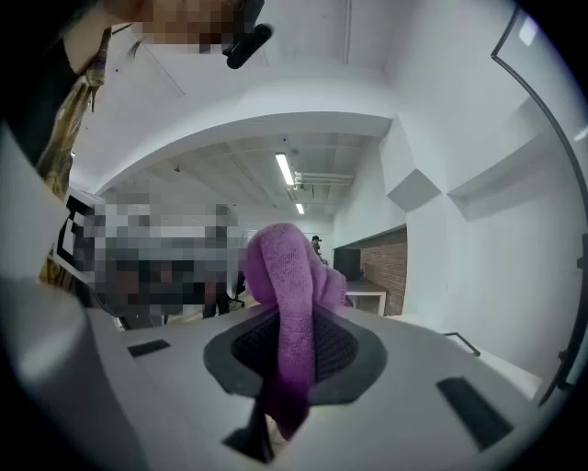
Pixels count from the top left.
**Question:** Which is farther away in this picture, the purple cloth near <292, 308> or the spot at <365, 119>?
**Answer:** the spot at <365, 119>

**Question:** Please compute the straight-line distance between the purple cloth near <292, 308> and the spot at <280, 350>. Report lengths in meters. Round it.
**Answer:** 0.04 meters

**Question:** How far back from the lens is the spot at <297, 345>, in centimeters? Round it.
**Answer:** 8 centimeters

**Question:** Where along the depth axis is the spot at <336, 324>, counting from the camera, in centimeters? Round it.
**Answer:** 7 centimeters

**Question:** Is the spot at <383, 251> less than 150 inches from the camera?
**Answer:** yes

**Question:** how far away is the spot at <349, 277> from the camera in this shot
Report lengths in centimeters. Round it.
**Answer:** 208 centimeters

